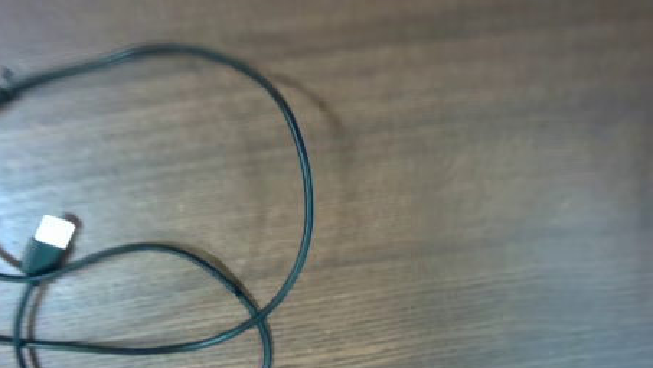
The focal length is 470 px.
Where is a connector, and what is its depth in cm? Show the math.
Location: (48, 247)
Edges: (36, 274), (59, 218)
Size in the image = √((59 − 36)² + (274 − 218)²) = 61 px
True size ≈ 3.0 cm
Distance from the camera = focal length × true size / size in the image = 470 × 3.0 / 61 = 23.1 cm
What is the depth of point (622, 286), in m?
0.23
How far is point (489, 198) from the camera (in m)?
0.23
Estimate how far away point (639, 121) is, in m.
0.23
